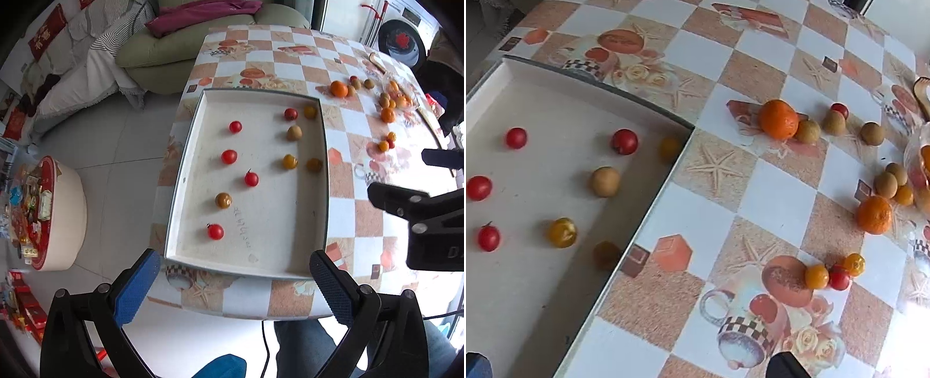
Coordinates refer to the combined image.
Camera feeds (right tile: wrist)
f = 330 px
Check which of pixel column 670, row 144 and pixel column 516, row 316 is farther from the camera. Pixel column 670, row 144.
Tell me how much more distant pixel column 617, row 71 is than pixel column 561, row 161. About 53 mm.
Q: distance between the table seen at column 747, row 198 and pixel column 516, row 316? About 218 mm.
